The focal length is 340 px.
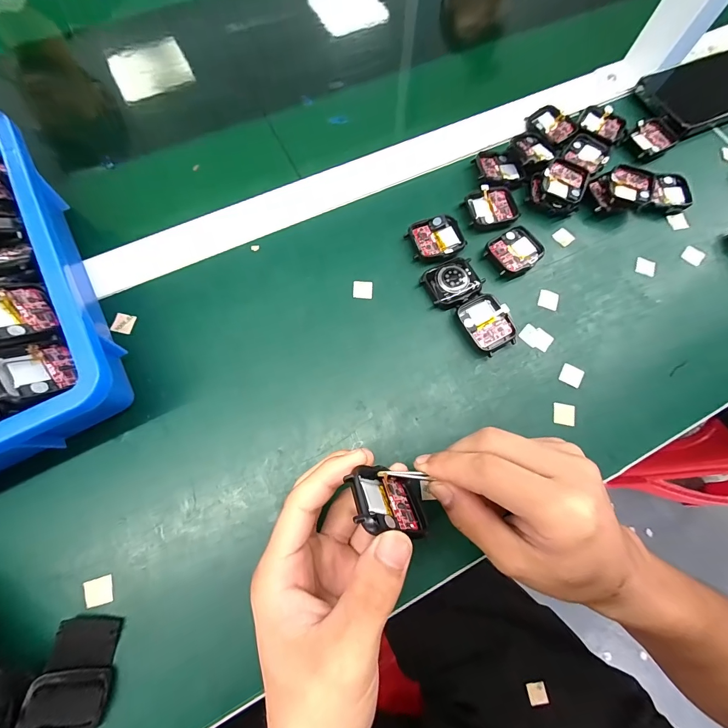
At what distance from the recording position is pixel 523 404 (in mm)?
262

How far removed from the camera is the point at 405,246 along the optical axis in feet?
0.97

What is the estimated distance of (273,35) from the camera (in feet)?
2.55

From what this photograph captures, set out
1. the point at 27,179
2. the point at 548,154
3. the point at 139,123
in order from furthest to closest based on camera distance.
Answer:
the point at 139,123
the point at 548,154
the point at 27,179

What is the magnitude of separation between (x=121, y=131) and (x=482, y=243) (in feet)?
3.71

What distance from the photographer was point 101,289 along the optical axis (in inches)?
10.93

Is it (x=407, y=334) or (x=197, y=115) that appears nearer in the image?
(x=407, y=334)

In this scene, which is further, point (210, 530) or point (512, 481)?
point (210, 530)

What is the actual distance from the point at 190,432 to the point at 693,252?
0.45 m

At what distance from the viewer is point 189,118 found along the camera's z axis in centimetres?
98.7

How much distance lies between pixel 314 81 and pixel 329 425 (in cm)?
91.3

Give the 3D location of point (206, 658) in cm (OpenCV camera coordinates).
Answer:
(-9.7, 18.1, 21.0)

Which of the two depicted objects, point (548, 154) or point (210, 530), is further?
point (548, 154)

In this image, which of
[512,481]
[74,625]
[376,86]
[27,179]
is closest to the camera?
[512,481]

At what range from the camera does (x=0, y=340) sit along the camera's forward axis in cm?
19.3

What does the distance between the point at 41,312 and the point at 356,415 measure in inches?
8.33

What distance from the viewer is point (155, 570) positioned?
0.22 m

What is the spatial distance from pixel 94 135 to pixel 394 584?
1.24 metres

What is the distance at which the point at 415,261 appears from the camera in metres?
0.29

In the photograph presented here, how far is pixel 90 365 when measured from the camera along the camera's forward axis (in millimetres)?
195

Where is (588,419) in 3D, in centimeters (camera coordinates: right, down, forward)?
(16.9, 4.2, 25.8)

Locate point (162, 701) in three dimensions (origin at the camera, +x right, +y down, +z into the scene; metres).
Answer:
(-0.120, 0.201, 0.204)

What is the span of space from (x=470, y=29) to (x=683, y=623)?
1542 mm
